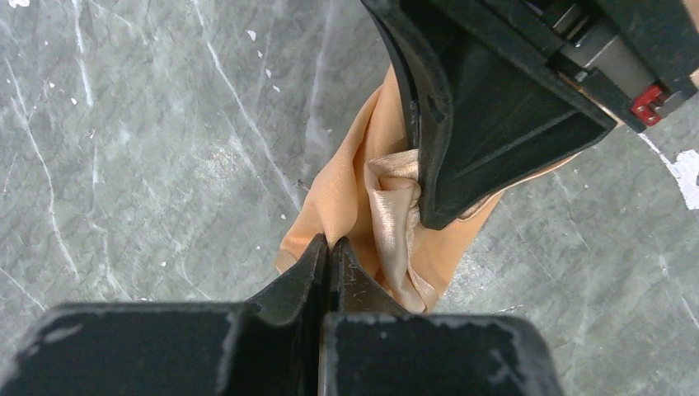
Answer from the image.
Operator: Which is the closer of the two, the surface at (515,90) or the napkin at (349,186)?
Robot: surface at (515,90)
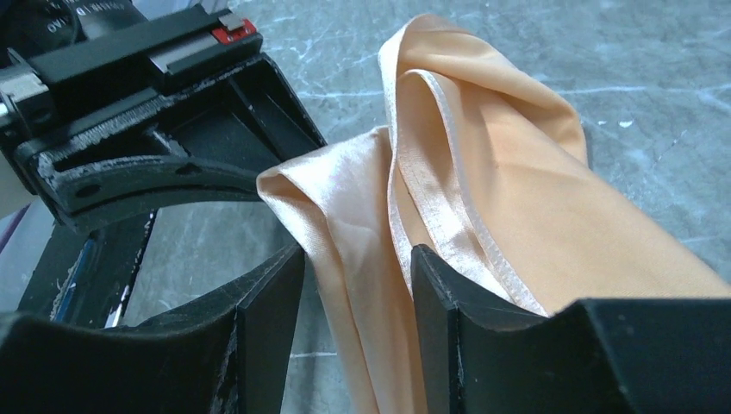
Operator: Which is the closer of the two, the surface at (235,127) or the surface at (221,318)?
Robot: surface at (221,318)
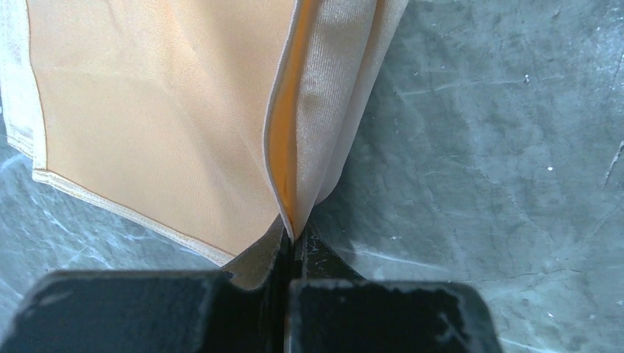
Operator: Which is the closer of the two, the surface at (371,113) or the napkin at (162,125)?
Robot: surface at (371,113)
